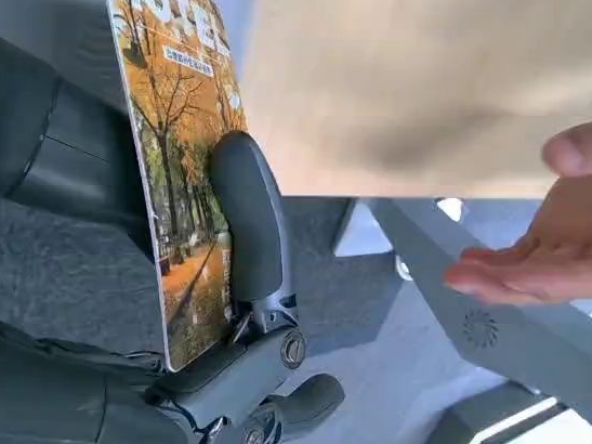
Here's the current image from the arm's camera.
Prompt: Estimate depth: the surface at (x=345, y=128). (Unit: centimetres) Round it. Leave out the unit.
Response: 26

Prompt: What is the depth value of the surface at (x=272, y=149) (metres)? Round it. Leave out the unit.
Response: 0.23

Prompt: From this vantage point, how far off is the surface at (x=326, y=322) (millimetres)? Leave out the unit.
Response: 1922

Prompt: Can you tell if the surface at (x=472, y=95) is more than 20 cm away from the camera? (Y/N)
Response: Y

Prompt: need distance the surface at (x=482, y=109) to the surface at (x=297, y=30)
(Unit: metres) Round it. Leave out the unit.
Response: 0.16

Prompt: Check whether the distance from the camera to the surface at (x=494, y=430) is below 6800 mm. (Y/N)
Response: Y

